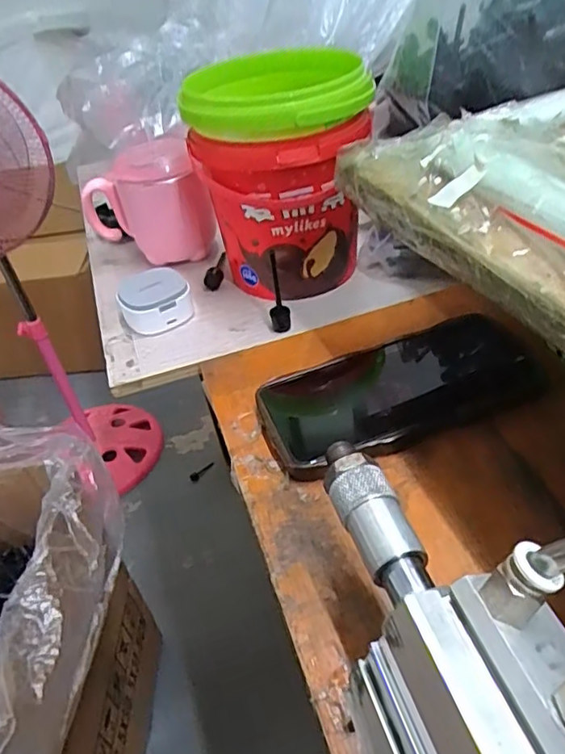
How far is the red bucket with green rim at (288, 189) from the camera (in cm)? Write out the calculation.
Opposite edges: (282, 49), (283, 300)
Real size ≈ 19.5 cm
Apparent size = √((283 - 282)² + (300 - 49)²) = 251 px
Focal length ≈ 590 px
Depth = focal length × real size / apparent size = 590 × 19.5 / 251 = 45.8 cm
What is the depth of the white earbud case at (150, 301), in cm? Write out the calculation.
Opposite edges: (120, 313), (190, 289)
Real size ≈ 5.9 cm
Apparent size = √((190 - 120)² + (313 - 289)²) = 74 px
Depth = focal length × real size / apparent size = 590 × 5.9 / 74 = 47.0 cm
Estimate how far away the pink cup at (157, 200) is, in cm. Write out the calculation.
Opposite edges: (81, 200), (211, 200)
Real size ≈ 11.7 cm
Apparent size = 211 - 81 = 130 px
Depth = focal length × real size / apparent size = 590 × 11.7 / 130 = 53.1 cm
